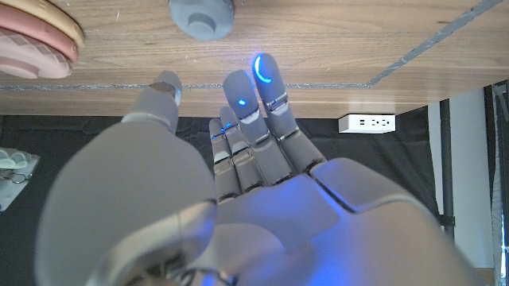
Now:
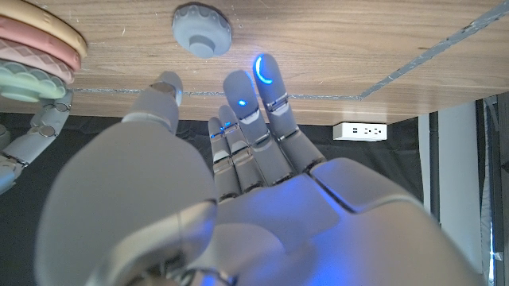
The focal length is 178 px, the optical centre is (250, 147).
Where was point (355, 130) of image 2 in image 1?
[362, 122]
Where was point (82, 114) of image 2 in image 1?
[82, 113]
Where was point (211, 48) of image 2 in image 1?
[212, 27]
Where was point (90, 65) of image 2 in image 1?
[86, 57]
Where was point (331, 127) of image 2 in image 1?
[336, 120]
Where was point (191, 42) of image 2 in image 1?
[190, 21]
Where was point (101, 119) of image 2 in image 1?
[101, 119]
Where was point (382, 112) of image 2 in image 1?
[390, 101]
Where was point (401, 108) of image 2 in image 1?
[411, 96]
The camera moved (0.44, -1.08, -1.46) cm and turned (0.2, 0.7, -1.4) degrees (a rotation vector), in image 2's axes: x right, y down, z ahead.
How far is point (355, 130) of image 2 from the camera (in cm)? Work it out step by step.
Match in image 1: (362, 122)
Lens distortion: small
Without the rotation = (362, 122) rotated by (-0.2, -0.7, 1.4) degrees = (360, 126)
Parallax in x = 360 - 355 = 5 px, too small to triangulate
Estimated depth ≈ 56.6 cm
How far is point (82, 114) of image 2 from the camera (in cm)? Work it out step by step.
Match in image 1: (82, 113)
Lens distortion: small
Without the rotation = (82, 113) rotated by (-0.2, -0.7, 1.4) degrees = (79, 109)
Parallax in y = 109 - 114 = -5 px, too small to triangulate
Estimated depth ≈ 58.1 cm
